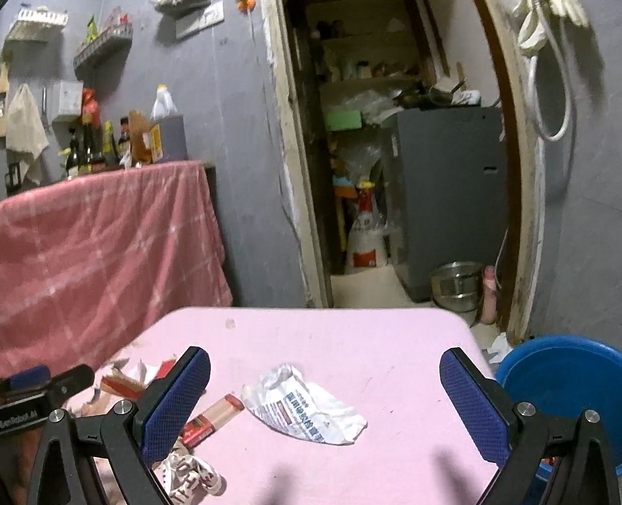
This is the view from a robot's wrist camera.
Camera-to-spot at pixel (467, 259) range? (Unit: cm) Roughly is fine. 107
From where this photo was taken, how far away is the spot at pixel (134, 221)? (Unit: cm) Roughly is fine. 42
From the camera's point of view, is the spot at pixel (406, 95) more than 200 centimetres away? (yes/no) No.
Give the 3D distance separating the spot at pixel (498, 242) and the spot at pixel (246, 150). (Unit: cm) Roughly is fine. 108
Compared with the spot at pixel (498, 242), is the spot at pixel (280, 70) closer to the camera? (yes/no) Yes.
